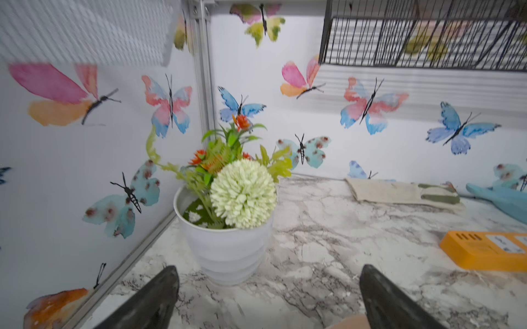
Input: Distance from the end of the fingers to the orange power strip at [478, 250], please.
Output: 38.4 cm
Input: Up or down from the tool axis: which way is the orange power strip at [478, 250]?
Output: down
